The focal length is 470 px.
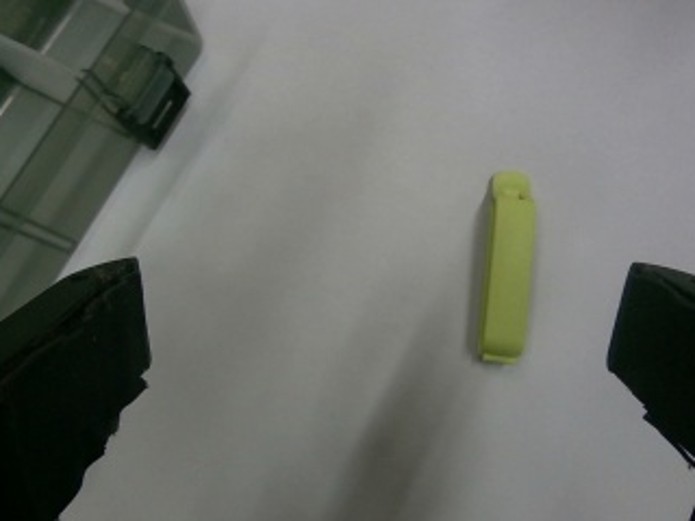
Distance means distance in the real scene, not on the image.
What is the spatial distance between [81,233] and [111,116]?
0.046 metres

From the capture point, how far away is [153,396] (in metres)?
0.158

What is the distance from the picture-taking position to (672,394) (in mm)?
77

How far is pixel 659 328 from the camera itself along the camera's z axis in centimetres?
7.9

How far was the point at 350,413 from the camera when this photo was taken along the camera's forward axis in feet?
0.513

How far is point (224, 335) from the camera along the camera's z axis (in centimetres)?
16.3

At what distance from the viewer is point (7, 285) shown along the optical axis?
0.480 feet

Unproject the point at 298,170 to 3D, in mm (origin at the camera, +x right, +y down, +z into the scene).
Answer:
(-18, -34, 175)

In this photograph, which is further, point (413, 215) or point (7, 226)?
point (413, 215)

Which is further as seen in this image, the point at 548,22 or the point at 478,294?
the point at 548,22

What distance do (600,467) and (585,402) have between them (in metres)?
0.020

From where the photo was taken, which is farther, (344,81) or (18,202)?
(344,81)

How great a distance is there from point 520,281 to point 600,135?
0.069 m

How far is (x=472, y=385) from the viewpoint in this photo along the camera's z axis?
0.518 feet

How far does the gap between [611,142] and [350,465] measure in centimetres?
14.8

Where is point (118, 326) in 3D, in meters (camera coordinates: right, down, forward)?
(-0.037, 0.011, 0.075)

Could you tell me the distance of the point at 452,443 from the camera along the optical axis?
0.154 metres
